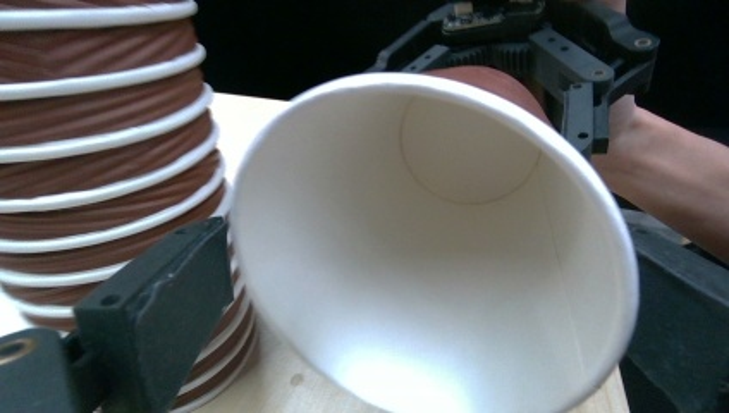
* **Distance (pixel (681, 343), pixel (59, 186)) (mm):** 147
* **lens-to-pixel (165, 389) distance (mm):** 66
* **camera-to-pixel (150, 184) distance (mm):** 117
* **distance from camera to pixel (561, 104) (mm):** 158
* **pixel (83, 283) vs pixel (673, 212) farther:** pixel (673, 212)
